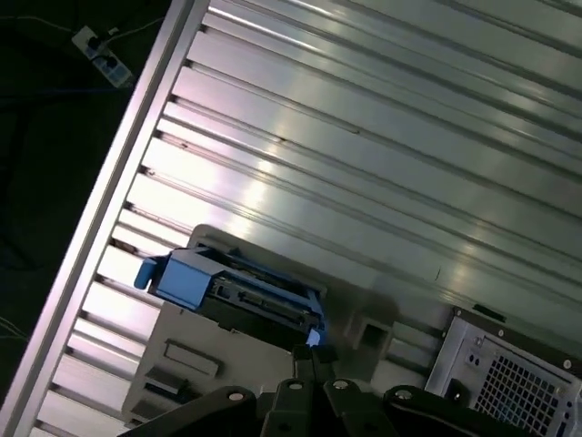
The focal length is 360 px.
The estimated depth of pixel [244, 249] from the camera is 36.2cm.
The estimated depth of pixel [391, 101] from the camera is 37.0cm.
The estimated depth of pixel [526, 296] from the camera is 36.1cm.
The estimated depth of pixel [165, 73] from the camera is 37.3cm.
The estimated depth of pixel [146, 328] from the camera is 36.6cm.
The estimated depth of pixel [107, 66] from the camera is 120.7cm.
